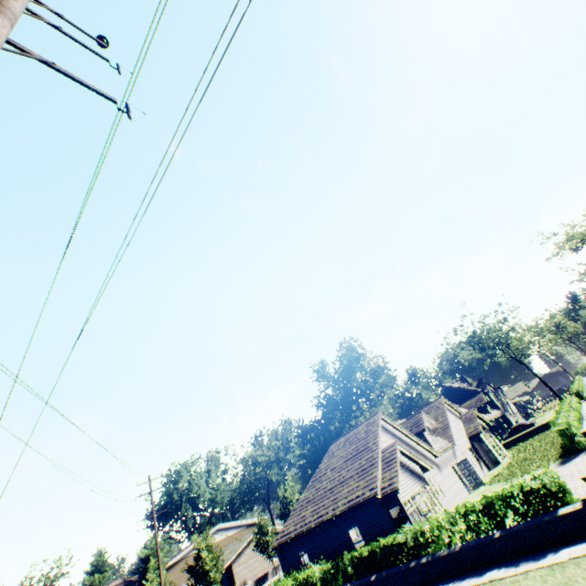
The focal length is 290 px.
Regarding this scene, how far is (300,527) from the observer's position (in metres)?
20.6

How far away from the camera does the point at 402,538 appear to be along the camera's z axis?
44.7 ft

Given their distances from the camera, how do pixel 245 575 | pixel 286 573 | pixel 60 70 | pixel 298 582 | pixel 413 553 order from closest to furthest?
1. pixel 60 70
2. pixel 413 553
3. pixel 298 582
4. pixel 286 573
5. pixel 245 575

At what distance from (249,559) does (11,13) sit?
58.3 metres

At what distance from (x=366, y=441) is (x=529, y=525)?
11.9m

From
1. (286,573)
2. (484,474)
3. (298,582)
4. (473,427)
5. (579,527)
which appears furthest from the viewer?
(473,427)

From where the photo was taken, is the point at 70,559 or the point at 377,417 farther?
the point at 70,559

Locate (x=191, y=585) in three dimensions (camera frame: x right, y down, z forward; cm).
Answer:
(-1106, 3198, 3203)

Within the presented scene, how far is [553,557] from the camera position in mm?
9336

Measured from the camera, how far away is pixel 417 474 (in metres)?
19.6

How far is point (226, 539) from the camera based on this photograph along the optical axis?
51.9m

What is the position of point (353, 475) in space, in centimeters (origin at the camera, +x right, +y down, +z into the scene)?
(416, 1248, 2002)

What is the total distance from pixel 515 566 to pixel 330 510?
38.9ft

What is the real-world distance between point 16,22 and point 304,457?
88.8m

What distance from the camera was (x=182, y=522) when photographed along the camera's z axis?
241 ft

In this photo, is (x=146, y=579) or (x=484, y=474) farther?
(x=146, y=579)

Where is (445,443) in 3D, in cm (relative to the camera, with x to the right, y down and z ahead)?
(1445, 1428, 2778)

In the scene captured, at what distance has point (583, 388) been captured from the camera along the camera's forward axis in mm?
49656

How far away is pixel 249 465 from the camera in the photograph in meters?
69.8

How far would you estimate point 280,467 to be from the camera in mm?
78375

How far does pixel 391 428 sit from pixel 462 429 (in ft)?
47.4

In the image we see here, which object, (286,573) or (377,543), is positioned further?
(286,573)

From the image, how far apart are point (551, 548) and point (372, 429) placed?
12.8 m
